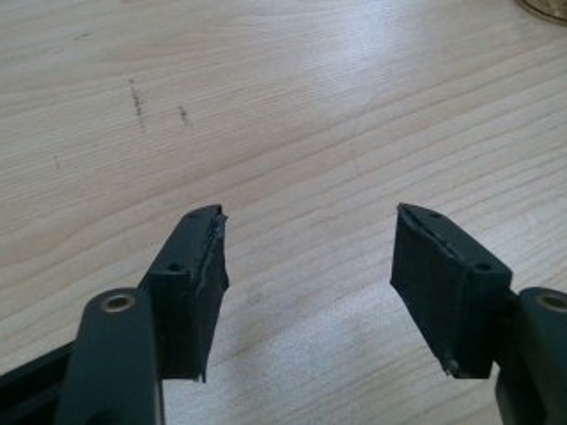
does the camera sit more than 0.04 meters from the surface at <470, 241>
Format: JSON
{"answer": true}
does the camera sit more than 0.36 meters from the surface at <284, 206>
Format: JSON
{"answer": false}
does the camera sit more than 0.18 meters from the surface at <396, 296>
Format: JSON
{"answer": false}
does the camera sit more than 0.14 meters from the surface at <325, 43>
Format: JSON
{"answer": true}
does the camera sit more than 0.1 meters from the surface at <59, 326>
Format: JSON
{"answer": true}
